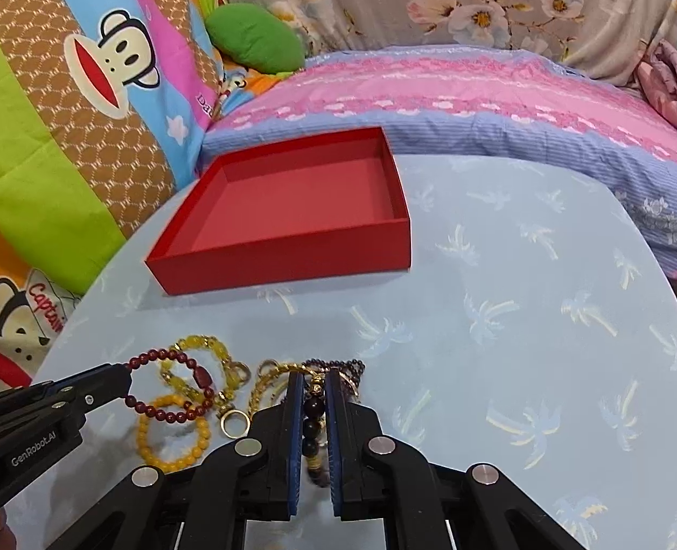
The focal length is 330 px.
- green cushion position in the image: 257,40
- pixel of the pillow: 475,99
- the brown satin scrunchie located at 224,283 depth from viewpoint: Not in this picture.
